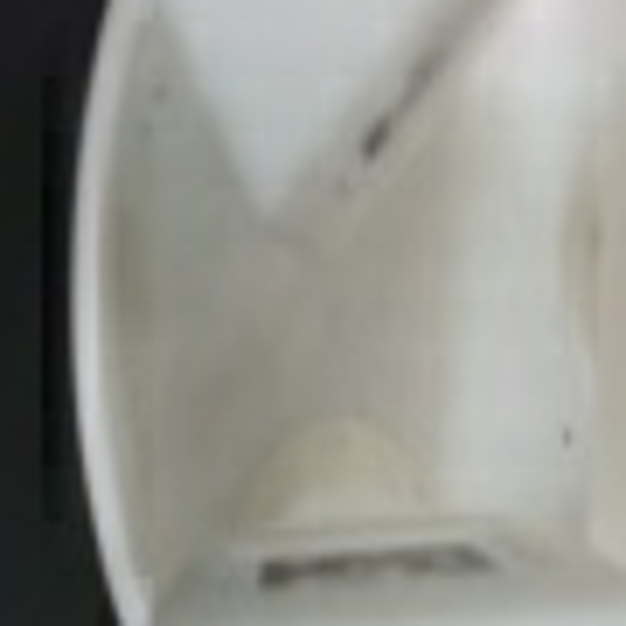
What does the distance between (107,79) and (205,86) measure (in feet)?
0.212

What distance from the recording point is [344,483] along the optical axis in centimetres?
15.8

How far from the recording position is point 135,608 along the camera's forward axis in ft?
0.457

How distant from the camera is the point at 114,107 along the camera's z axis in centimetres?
13.4

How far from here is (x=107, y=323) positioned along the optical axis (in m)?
0.142

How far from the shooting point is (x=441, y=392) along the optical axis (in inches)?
6.36

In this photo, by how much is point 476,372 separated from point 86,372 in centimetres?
5.8

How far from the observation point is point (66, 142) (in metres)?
0.163

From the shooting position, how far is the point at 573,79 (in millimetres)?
158

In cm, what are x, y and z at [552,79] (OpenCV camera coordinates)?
(3.4, -1.9, 15.8)

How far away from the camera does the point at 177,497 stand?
158 millimetres

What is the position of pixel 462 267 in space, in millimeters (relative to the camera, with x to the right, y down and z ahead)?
(22, -4, 160)

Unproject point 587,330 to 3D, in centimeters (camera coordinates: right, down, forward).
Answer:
(4.1, 0.1, 16.2)

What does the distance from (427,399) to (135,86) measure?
0.050m

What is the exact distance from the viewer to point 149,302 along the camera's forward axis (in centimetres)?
15.6

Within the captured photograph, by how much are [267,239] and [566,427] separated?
0.047 m

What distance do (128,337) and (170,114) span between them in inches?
0.72
